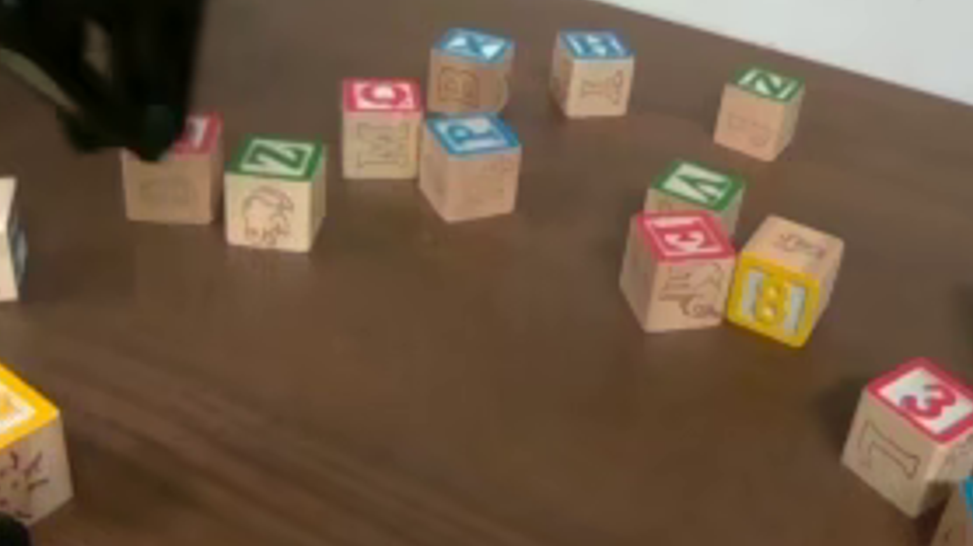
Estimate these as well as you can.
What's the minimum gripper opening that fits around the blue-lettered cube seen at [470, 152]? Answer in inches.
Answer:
The blue-lettered cube seen at [470, 152]: about 1.5 inches.
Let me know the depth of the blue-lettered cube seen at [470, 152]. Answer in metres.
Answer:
About 0.435 metres from the camera.
